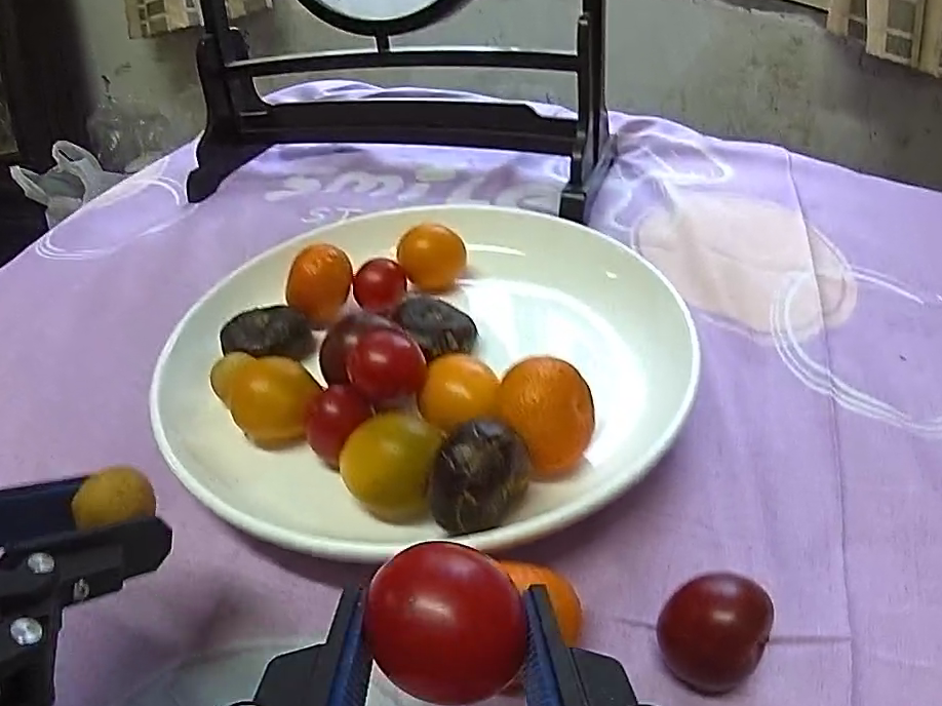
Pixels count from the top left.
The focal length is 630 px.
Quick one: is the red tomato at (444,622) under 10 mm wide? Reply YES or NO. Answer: NO
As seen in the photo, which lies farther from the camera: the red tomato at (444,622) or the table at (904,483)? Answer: the table
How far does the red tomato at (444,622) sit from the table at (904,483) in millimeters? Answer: 249 mm
